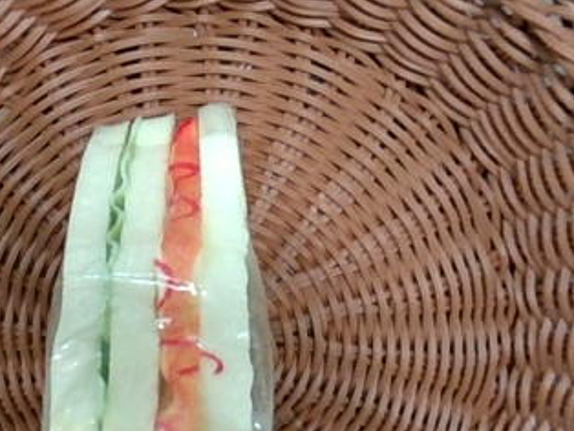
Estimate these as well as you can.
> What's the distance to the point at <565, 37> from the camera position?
Estimated at 8.0 in.
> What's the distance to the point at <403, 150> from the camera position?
Estimated at 9.7 in.
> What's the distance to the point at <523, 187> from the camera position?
Estimated at 9.6 in.
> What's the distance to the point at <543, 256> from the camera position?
Estimated at 9.7 in.
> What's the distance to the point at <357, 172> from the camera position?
Estimated at 9.6 in.
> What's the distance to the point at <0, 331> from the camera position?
Estimated at 9.4 in.
